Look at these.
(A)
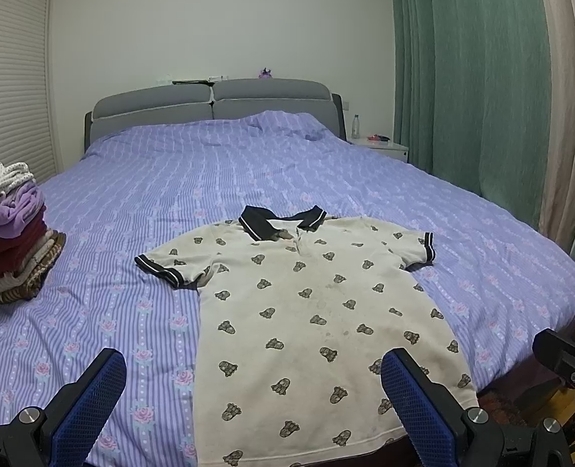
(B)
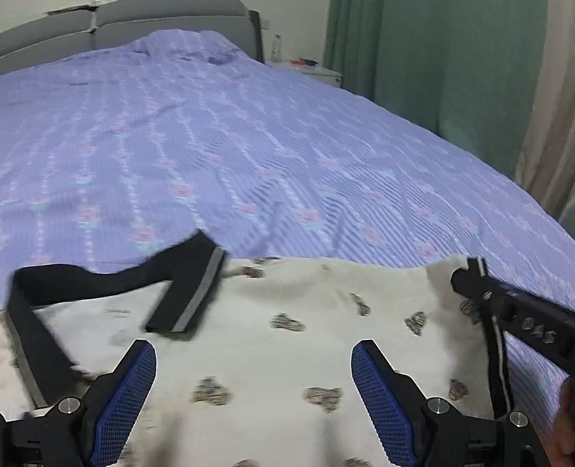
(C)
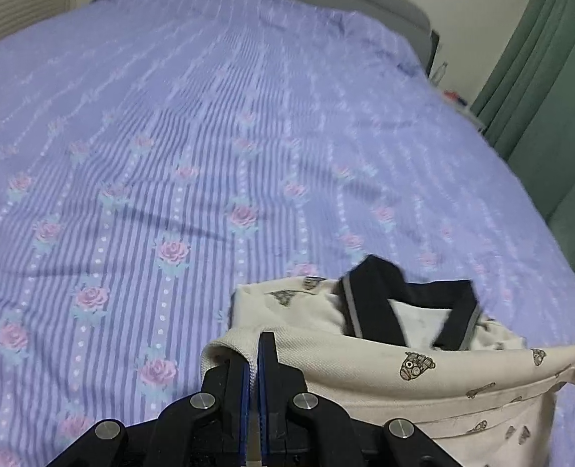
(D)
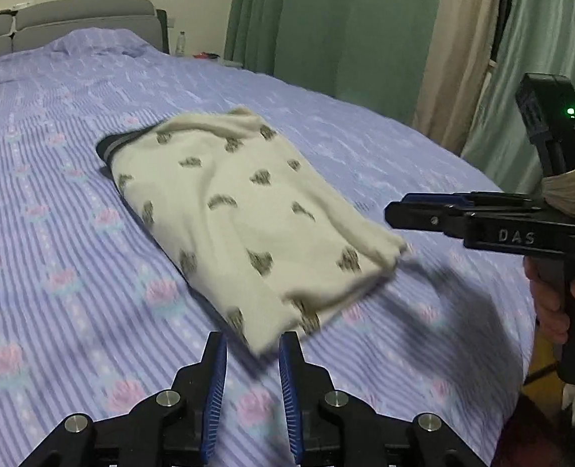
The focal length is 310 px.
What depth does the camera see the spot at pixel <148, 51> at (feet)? 3.7ft
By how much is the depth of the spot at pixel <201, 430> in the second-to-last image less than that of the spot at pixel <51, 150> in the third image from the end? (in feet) 0.9ft
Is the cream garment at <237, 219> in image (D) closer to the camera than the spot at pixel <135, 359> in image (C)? no
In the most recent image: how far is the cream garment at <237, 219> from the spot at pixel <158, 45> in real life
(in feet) 6.0ft
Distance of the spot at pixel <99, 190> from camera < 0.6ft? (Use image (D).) no
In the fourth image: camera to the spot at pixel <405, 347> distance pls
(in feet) 0.7ft
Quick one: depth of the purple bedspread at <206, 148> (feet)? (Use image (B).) 1.3ft
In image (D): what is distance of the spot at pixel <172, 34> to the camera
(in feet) 5.8ft
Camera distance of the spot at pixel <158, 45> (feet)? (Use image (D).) 4.9ft
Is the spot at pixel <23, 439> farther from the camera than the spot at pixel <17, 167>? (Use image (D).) no
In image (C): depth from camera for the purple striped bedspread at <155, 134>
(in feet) 0.9ft
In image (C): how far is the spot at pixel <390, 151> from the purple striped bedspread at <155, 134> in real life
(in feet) 1.0ft
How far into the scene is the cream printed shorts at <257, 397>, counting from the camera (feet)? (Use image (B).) 0.5ft
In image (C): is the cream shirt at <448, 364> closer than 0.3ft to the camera no
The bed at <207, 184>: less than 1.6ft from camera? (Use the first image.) no
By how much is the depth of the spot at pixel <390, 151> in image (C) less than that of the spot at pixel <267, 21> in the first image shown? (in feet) 5.3ft
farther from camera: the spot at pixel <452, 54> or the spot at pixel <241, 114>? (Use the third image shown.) the spot at pixel <452, 54>
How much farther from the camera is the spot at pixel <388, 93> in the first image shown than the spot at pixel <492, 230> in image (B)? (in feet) 6.8ft
